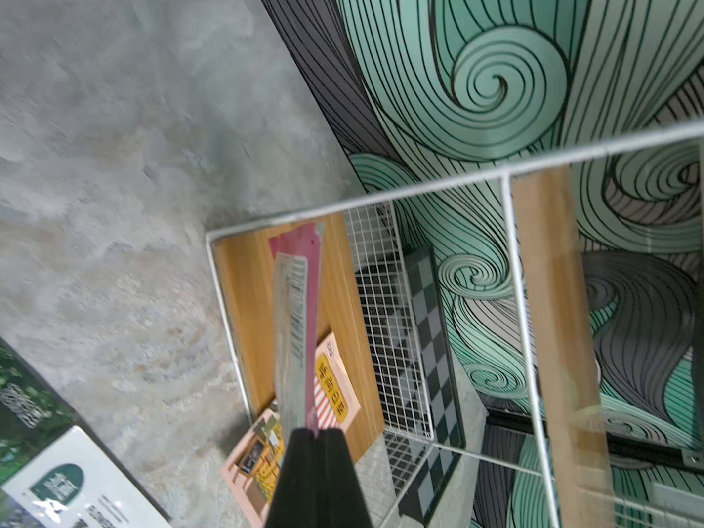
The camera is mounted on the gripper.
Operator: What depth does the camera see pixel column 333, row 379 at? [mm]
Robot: 397 mm
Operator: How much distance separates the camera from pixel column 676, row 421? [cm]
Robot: 65.7 cm
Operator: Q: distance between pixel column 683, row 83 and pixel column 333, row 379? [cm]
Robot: 42.8 cm
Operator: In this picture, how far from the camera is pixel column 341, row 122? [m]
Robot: 0.461 m
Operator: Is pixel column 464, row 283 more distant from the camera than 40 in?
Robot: nope
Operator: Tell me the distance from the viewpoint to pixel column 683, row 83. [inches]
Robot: 12.7 in
